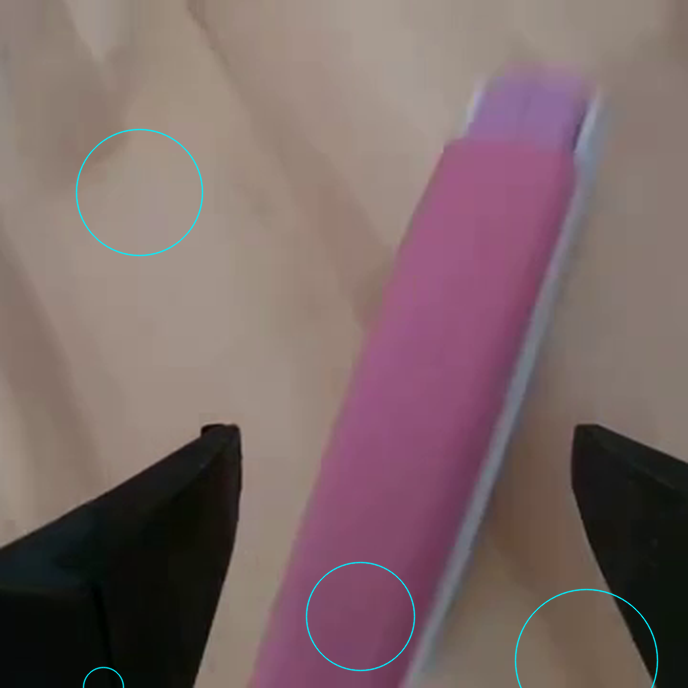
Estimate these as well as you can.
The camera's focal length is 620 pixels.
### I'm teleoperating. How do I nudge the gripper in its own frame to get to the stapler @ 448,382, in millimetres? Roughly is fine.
right by 9, then up by 4, then forward by 23

